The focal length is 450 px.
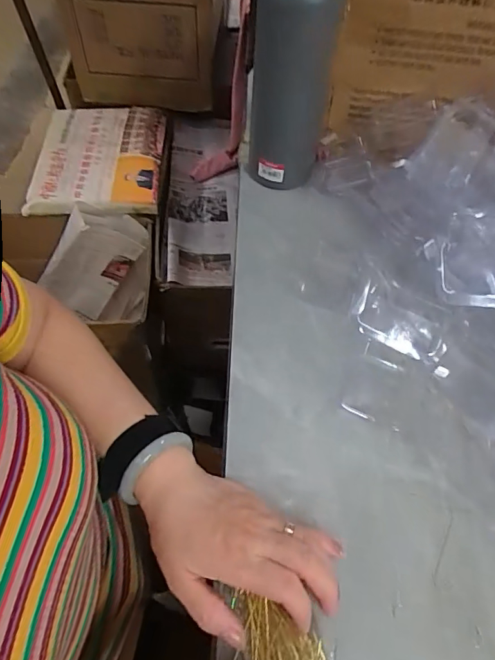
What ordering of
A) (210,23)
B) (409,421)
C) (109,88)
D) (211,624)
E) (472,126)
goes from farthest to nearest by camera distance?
(109,88) > (210,23) > (472,126) > (409,421) > (211,624)

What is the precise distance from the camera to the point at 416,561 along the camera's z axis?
1.150ft

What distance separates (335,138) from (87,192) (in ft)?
1.967

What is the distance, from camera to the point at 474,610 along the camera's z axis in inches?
13.17

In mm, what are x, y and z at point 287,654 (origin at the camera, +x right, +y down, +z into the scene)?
(26, 213, 297)

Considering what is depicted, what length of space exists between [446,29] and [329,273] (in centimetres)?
27.7

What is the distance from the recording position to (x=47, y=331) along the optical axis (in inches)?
15.27

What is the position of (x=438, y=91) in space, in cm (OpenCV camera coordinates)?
(22.1, -27.5, 52.2)

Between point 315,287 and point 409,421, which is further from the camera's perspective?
point 315,287

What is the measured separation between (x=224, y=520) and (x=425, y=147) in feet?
1.380

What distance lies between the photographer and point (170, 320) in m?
1.041

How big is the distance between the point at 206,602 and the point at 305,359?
0.224 m

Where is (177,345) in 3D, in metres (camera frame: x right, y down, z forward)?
(-0.177, 0.040, 1.135)

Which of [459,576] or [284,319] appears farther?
[284,319]

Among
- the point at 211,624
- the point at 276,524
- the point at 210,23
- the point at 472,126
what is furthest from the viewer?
the point at 210,23

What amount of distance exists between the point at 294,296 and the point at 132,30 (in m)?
0.889

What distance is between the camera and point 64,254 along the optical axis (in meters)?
0.988

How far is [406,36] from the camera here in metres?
0.480

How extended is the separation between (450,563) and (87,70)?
1257 millimetres

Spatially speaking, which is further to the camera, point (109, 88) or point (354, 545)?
point (109, 88)

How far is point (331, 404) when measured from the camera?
1.367ft

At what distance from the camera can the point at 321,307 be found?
0.476m

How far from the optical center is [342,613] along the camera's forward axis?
32.6 cm
